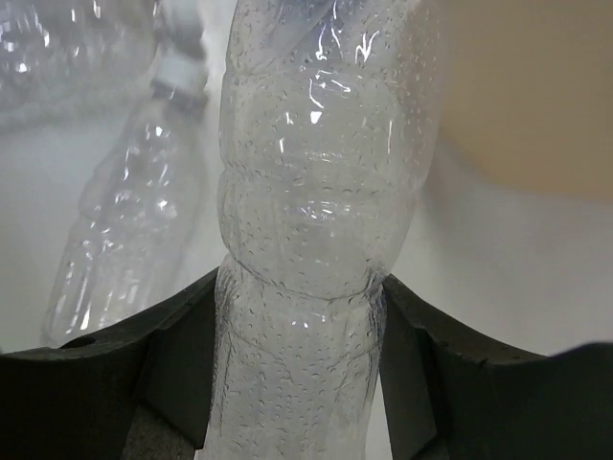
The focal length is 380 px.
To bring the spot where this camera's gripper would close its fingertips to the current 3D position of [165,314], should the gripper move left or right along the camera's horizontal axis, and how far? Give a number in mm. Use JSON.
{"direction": "left", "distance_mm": 31}

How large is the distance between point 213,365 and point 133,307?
19.7 cm

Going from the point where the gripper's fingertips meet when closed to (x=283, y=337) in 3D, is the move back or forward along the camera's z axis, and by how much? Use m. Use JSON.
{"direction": "back", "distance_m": 0.035}

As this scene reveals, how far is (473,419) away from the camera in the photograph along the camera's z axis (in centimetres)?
5.6

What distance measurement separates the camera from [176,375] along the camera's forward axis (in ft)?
0.291

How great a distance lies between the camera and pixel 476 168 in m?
0.335

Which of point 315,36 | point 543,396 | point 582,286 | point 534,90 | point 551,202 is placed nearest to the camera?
point 543,396

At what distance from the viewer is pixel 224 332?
122mm

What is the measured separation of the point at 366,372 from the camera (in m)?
0.124

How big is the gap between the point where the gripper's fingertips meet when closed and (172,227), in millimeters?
168

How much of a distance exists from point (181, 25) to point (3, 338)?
0.842ft

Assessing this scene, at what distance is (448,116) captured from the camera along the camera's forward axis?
0.998ft

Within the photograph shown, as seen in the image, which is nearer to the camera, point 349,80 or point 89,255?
point 349,80

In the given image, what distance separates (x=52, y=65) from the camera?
0.248 metres

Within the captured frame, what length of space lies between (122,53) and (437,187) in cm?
26.5

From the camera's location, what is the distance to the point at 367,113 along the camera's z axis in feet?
0.385

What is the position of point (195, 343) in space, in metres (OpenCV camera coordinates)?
(-0.032, 0.032, 0.102)

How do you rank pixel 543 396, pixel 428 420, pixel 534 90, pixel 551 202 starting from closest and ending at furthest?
1. pixel 543 396
2. pixel 428 420
3. pixel 534 90
4. pixel 551 202

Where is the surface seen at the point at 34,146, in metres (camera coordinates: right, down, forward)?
(-0.191, -0.055, 0.253)

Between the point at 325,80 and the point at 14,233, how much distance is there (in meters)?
0.261

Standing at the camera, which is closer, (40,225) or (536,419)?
(536,419)

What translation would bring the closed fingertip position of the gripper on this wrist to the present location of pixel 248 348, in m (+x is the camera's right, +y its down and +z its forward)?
(-0.015, 0.019, -0.032)

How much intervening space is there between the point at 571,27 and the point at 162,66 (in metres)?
0.245

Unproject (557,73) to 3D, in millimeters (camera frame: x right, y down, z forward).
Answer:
(123, -78, 189)

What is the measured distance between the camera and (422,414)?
0.244 feet

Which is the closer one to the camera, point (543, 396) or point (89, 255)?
point (543, 396)

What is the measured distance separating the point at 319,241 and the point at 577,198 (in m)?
0.364
